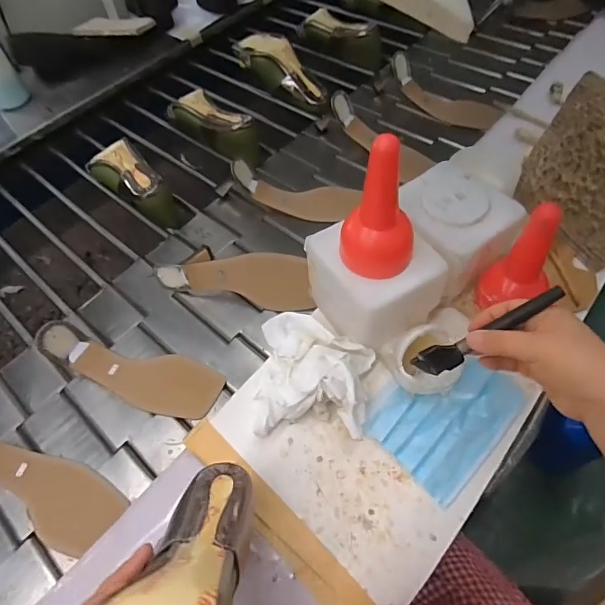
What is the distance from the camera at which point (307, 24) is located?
0.914 m

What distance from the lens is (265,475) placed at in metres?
0.428

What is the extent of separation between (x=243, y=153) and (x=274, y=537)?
615 millimetres

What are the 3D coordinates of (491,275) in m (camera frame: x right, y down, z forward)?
(0.206, -0.029, 0.463)

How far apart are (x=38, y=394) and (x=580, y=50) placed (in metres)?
1.011

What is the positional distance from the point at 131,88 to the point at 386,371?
0.842 metres

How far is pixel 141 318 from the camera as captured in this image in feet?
2.026

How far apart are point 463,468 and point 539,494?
2.643ft

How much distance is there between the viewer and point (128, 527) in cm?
41.9

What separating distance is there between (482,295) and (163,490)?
1.290ft

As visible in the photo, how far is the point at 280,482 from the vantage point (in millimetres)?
424

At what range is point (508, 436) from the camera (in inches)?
16.81

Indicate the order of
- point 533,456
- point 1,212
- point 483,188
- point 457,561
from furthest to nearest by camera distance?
point 533,456
point 1,212
point 457,561
point 483,188

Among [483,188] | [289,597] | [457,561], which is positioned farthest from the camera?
[457,561]

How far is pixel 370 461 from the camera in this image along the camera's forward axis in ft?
1.406

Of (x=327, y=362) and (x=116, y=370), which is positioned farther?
(x=116, y=370)

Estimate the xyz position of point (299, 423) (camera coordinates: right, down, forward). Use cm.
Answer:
(-0.3, 13.0, 45.5)

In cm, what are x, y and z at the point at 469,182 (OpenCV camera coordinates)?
(18.4, -13.3, 46.9)

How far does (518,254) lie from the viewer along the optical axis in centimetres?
41.6

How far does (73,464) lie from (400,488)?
379 mm

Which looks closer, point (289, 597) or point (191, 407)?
point (289, 597)

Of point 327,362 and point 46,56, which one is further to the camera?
point 46,56

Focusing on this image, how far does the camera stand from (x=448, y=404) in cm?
45.0
